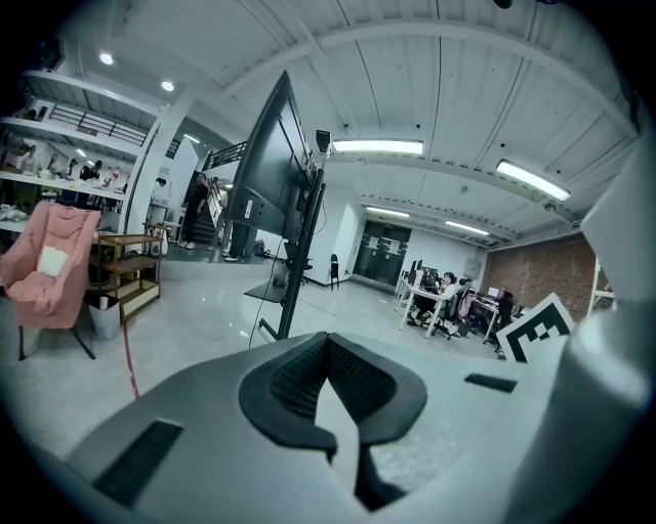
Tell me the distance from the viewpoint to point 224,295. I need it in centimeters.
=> around 195.7 centimeters
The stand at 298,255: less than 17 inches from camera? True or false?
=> false
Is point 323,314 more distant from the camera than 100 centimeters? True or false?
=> true
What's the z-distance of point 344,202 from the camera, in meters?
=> around 3.972 meters
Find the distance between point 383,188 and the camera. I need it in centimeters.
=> around 361.8 centimeters
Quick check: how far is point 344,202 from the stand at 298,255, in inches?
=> around 135.4 inches
